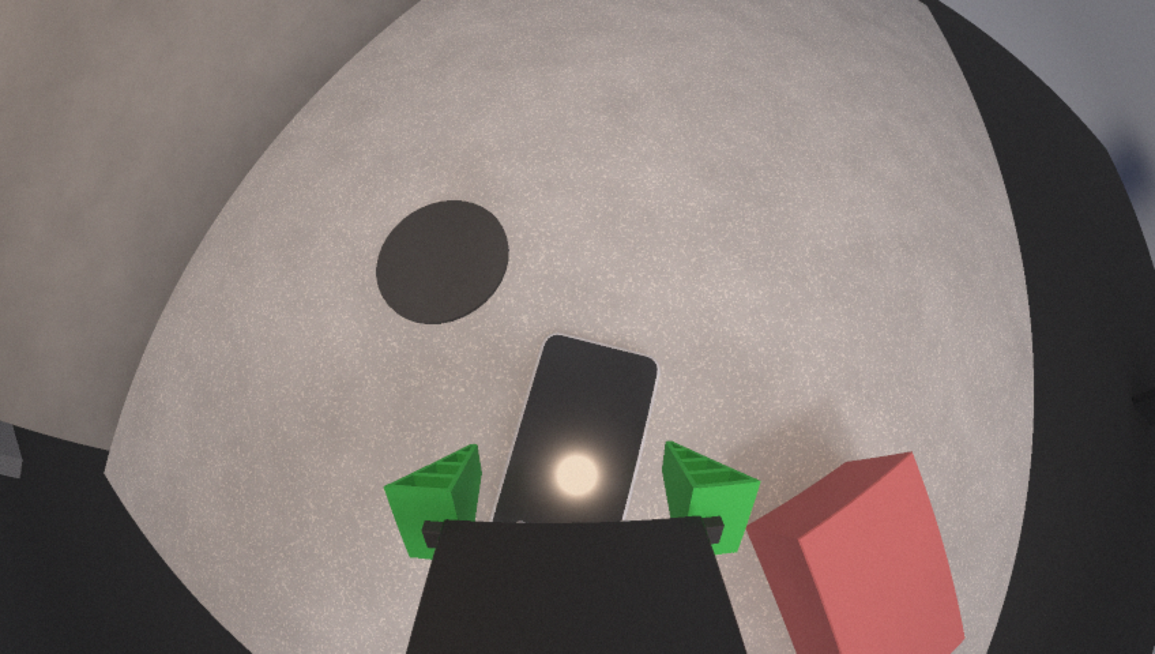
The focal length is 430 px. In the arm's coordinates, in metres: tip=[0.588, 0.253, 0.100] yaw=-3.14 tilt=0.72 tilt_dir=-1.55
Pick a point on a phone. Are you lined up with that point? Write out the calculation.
Phone: at (578, 433)
Spot straight below the gripper: (573, 464)
Gap right in the image ≈ 0.003 m
Gap up in the image ≈ 0.019 m
Image right, in the arm's axes = (cos(yaw), sin(yaw)) = (cos(-3.14), sin(-3.14)) = (-1.000, -0.002)
Image up, in the arm's axes = (-sin(yaw), cos(yaw)) = (0.002, -1.000)
Move = gap right × image right + gap up × image up = 0.003 × (-1.000, -0.002) + 0.019 × (0.002, -1.000) = (-0.003, -0.019) m
New position = tip + move = (0.588, 0.253) + (-0.003, -0.019) = (0.585, 0.234) m
Distance to move = √((-0.003)² + (-0.019)²) = 0.019 m
Lined up (within 0.02 m)? 0.019 < 0.02, so yes
